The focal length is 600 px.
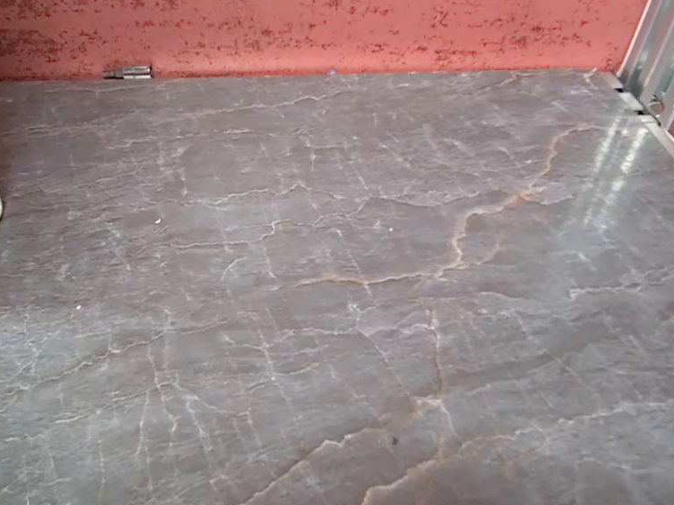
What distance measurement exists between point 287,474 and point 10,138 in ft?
0.85

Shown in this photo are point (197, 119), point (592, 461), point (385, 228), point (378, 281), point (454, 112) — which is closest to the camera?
point (592, 461)

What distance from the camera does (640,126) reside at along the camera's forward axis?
0.40 m

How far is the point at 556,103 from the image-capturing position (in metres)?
0.41

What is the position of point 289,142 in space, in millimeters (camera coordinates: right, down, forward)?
(-32, -62, 358)

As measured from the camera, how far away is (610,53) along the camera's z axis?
1.604 feet

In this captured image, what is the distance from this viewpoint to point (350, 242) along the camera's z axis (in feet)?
0.99

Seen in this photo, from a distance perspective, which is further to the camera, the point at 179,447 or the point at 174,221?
the point at 174,221

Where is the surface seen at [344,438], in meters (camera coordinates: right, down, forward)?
(0.001, 0.065, 0.227)

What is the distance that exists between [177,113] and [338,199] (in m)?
0.13

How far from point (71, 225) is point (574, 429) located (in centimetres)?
24.2

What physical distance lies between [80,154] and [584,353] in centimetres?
27.8

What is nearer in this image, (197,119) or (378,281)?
(378,281)

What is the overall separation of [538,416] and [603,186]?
15.8cm

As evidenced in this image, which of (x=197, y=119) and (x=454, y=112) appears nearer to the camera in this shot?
(x=197, y=119)

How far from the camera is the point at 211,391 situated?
0.23 metres

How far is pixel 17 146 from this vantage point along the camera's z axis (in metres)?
0.33

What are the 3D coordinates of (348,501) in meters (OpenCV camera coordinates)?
(0.002, 0.080, 0.210)

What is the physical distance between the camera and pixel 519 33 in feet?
1.53

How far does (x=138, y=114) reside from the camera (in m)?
0.37

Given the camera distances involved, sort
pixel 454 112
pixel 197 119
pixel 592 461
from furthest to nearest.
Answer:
1. pixel 454 112
2. pixel 197 119
3. pixel 592 461

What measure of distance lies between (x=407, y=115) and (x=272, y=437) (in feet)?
0.76

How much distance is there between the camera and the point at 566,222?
1.077 ft
